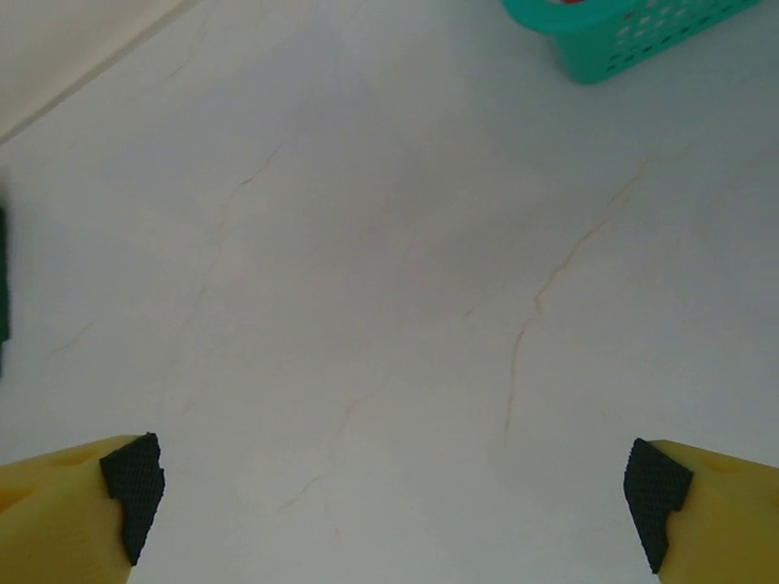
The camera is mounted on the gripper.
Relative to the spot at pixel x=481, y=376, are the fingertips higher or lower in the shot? lower
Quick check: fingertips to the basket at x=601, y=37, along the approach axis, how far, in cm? 22.1
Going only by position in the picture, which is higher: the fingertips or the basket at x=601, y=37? the basket at x=601, y=37
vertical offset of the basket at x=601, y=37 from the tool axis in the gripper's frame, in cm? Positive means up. 8.0
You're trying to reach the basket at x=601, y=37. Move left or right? right
